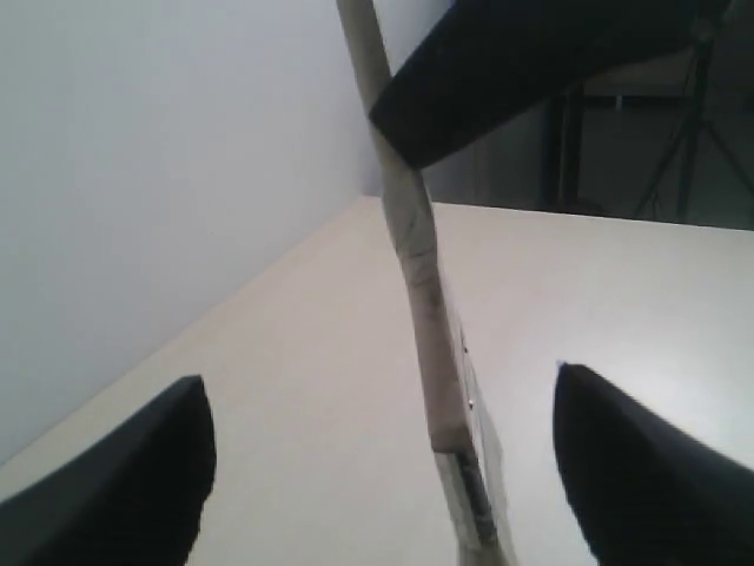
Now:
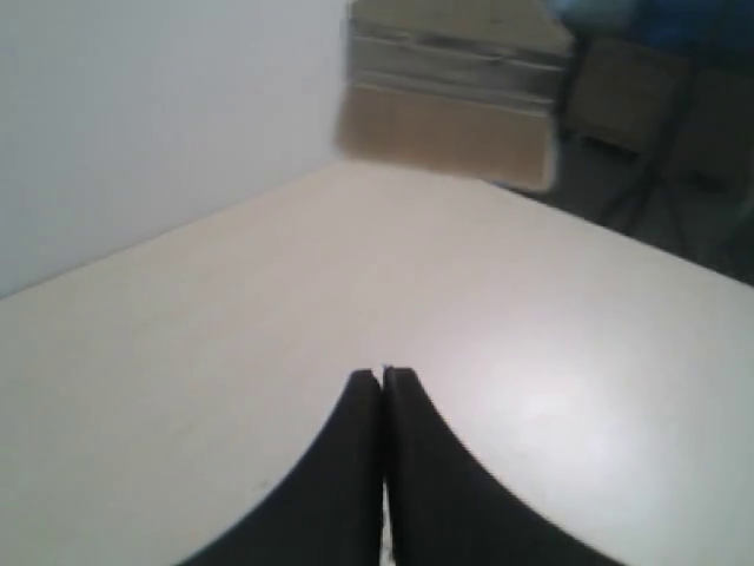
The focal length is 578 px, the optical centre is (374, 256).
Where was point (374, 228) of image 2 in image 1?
[325, 308]
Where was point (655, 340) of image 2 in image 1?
[660, 346]
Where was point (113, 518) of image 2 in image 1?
out of view
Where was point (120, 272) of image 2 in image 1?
[38, 457]
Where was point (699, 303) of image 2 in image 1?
[712, 280]
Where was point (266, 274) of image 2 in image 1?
hidden
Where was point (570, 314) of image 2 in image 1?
[553, 344]
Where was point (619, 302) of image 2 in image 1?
[612, 310]
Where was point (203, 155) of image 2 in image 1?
[105, 300]
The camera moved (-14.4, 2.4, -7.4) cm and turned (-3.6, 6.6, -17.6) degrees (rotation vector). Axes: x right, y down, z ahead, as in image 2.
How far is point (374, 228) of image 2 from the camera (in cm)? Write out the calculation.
Same point in image 1: (325, 308)
Lens distortion: small
With the camera's turn undone = (325, 308) rotated by (3.6, -6.6, 17.6) degrees = (250, 245)
Shift in x = 250 − 374 = -124 px
Pixels from centre = 250 − 374 = -124 px
Depth = (focal length × move right − pixels from centre × move ahead) / shift = (578 × (-14.4) − (-124) × (-7.4)) / (-124) = (-8323.2 − 917.6) / (-124) = -9240.8 / (-124) = 74.5 cm
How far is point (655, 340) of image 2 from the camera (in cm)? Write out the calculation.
Same point in image 1: (660, 346)
Lens distortion: small
With the camera's turn undone = (660, 346) rotated by (3.6, -6.6, 17.6) degrees = (547, 374)
Shift in x = 547 − 655 = -108 px
Pixels from centre = 547 − 374 = 173 px
Depth = (focal length × move right − pixels from centre × move ahead) / shift = (578 × (-14.4) − 173 × (-7.4)) / (-108) = (-8323.2 − (-1280.2)) / (-108) = -7043 / (-108) = 65.2 cm
